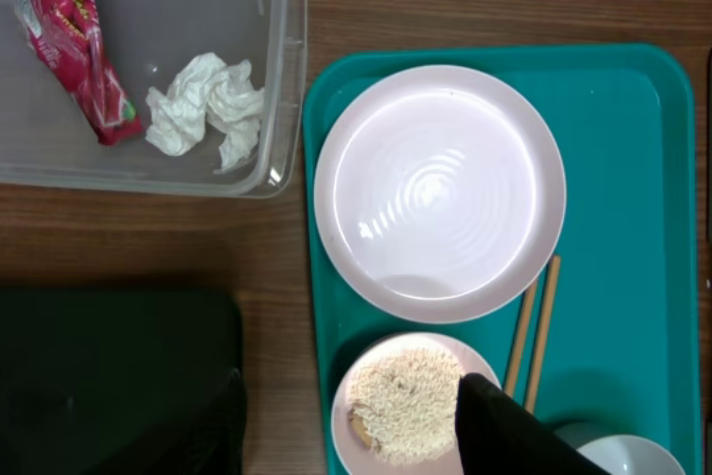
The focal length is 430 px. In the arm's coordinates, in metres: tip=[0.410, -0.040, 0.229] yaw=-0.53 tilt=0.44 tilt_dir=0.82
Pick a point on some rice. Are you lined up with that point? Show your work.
Rice: at (402, 388)
Spot straight below the gripper: (321, 277)
Offset right in the image: about 0.061 m
Offset up in the image: about -0.084 m
Image right, in the arm's axes = (cos(yaw), sin(yaw)) = (cos(-0.53), sin(-0.53)) = (0.863, -0.506)
Image up, in the arm's axes = (-sin(yaw), cos(yaw)) = (0.506, 0.863)
Move = offset right * image right + offset up * image up = 0.061 * (0.863, -0.506) + (-0.084) * (0.506, 0.863) = (0.010, -0.103) m
Goal = tip + move = (0.410, -0.040) + (0.010, -0.103) = (0.420, -0.143) m
Distance to move = sqrt(0.010^2 + (-0.103)^2) = 0.103 m
Lined up (within 0.02 m)? 0.103 >= 0.02, so no
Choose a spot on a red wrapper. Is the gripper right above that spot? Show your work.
Red wrapper: at (59, 21)
Spot straight below the gripper: (321, 277)
Offset right in the image: about -0.166 m
Offset up in the image: about 0.165 m
Image right, in the arm's axes = (cos(yaw), sin(yaw)) = (cos(-0.53), sin(-0.53)) = (0.863, -0.506)
Image up, in the arm's axes = (-sin(yaw), cos(yaw)) = (0.506, 0.863)
Move = offset right * image right + offset up * image up = -0.166 * (0.863, -0.506) + 0.165 * (0.506, 0.863) = (-0.060, 0.226) m
Goal = tip + move = (0.410, -0.040) + (-0.060, 0.226) = (0.350, 0.186) m
Distance to move = sqrt((-0.060)^2 + 0.226^2) = 0.234 m
Lined up (within 0.02 m)? 0.234 >= 0.02, so no
